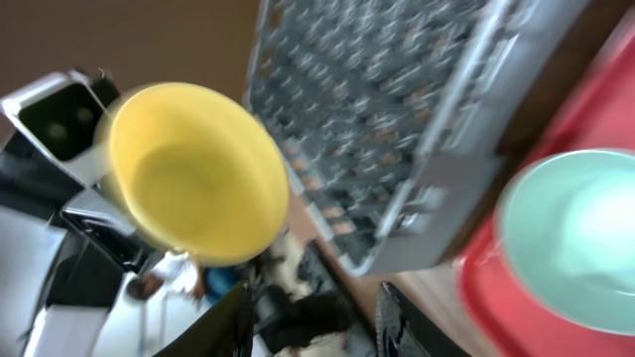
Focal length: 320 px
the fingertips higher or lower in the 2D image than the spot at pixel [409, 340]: Higher
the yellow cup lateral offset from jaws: 6.1 cm to the left
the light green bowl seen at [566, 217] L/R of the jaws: Right
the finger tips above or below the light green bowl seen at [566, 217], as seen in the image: Below
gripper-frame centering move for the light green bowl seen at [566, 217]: 20.4 cm to the right, 6.6 cm down
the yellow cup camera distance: 17.1 cm
